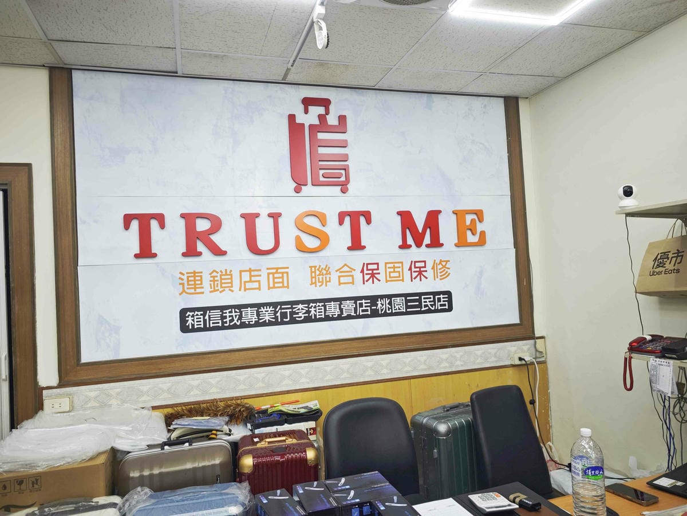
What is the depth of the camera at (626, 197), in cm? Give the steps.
Edge pixels: (627, 184), (627, 207)
Real size ≈ 11.2 cm
Size in the image = 207 - 184 = 23 px
Focal length ≈ 460 px
Distance from the camera = focal length × real size / size in the image = 460 × 11.2 / 23 = 224.0 cm
